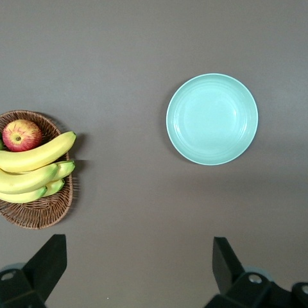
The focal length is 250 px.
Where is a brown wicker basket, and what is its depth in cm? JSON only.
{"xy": [33, 215], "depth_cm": 60.1}
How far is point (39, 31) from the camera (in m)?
0.547
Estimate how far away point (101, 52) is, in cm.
55.0
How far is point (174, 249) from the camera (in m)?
0.617
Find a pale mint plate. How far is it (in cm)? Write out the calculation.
Position in the image: (211, 118)
Opposite edges: (166, 119), (258, 119)
Size in the image = 258 - 166 = 92 px
Physical size ≈ 19.9 cm
Distance = focal length × physical size / size in the image = 250 × 19.9 / 92 = 54.1 cm
